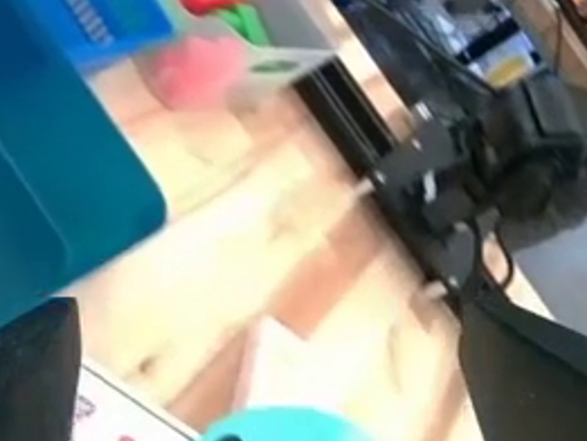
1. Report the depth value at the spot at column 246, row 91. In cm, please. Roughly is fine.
53
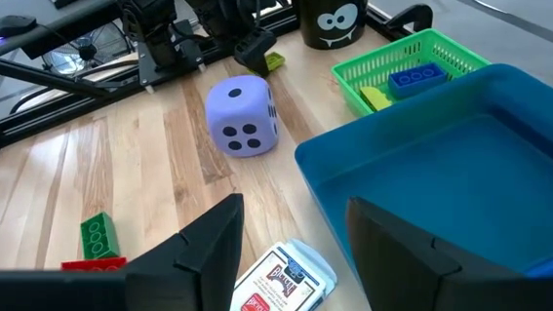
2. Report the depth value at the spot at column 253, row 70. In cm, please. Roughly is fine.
50
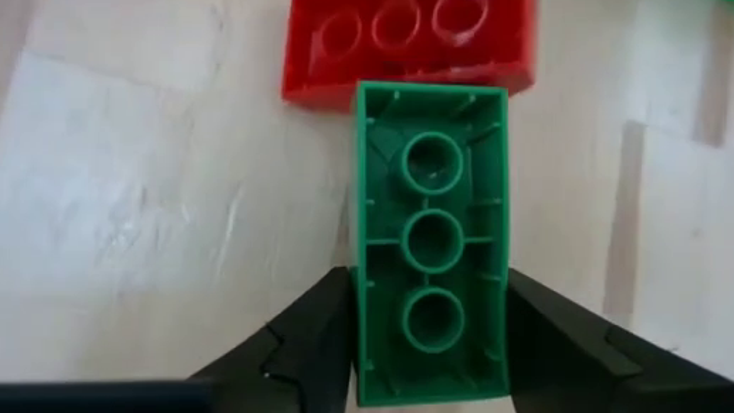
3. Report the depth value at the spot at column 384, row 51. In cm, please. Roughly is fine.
11
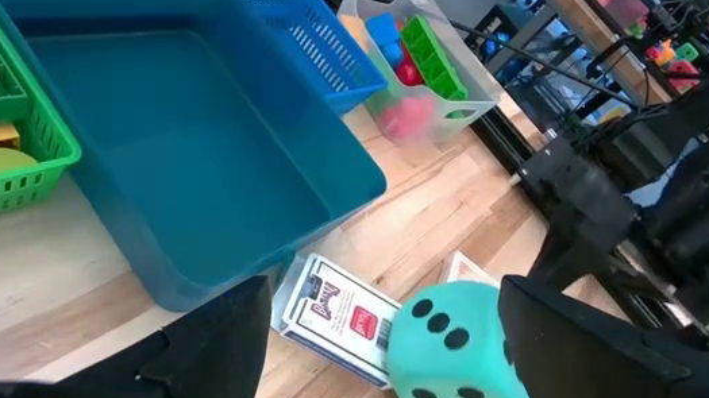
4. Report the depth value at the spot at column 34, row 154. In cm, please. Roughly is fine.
26
